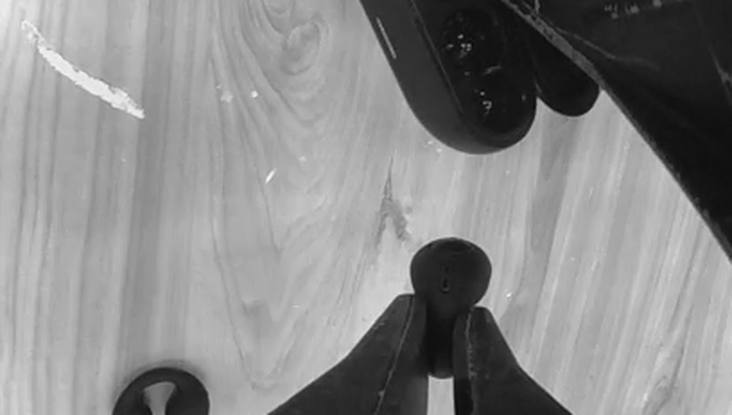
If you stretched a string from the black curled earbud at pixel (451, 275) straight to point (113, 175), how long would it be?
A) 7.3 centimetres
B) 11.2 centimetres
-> B)
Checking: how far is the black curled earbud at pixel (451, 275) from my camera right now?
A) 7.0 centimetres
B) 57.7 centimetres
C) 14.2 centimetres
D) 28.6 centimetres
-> C)
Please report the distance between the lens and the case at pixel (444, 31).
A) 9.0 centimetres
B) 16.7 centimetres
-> B)
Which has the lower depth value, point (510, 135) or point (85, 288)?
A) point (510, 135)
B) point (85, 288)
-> A)
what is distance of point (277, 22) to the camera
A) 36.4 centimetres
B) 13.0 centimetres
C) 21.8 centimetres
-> C)
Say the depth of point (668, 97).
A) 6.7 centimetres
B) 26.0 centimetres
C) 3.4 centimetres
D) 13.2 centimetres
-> D)
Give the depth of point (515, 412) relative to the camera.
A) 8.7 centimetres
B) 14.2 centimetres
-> A)
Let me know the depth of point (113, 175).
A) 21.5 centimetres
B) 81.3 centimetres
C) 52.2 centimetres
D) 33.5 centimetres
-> A)
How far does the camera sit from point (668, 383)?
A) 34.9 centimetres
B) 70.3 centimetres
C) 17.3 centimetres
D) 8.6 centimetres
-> A)
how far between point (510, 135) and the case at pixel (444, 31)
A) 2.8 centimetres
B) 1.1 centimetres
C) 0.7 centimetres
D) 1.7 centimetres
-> A)
